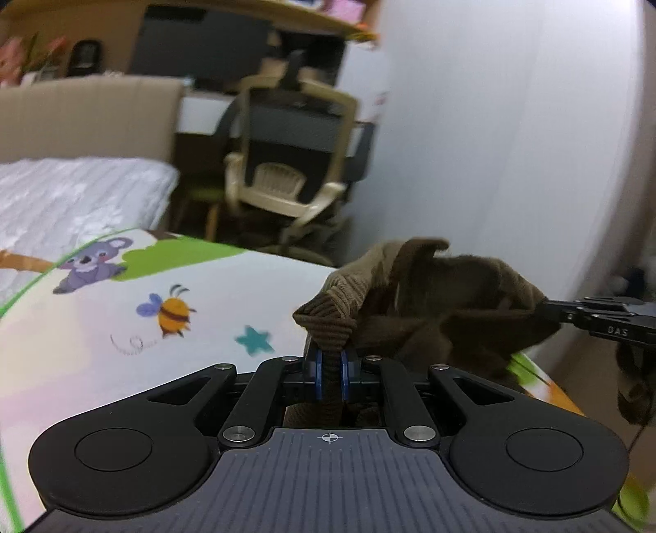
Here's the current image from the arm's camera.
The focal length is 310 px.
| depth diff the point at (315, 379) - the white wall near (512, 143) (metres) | -0.678 |
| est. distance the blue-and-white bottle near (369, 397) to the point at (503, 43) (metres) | no blue-and-white bottle visible |
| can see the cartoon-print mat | Y |
